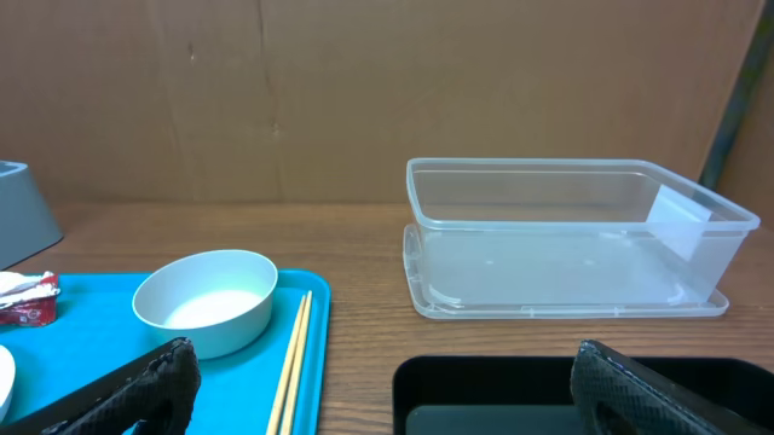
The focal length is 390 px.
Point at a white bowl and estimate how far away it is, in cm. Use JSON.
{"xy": [202, 300], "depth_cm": 39.5}
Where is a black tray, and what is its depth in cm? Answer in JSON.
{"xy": [461, 394], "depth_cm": 28.7}
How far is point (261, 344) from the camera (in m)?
0.348
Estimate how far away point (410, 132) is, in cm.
58.9
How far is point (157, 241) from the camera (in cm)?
52.4
